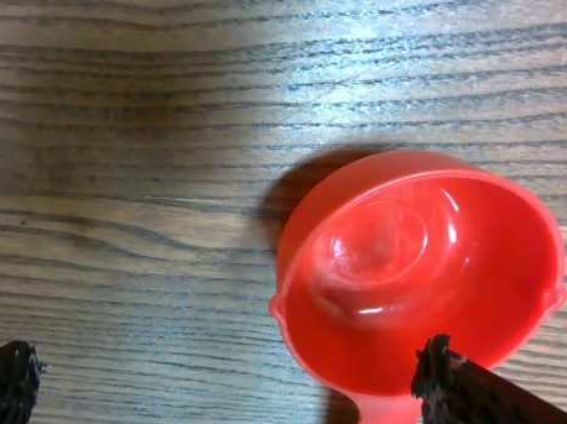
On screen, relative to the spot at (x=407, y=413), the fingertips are higher.
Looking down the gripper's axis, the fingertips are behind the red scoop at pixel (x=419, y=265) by 3 centimeters.
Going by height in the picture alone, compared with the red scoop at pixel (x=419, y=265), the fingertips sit lower.
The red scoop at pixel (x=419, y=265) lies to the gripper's right.
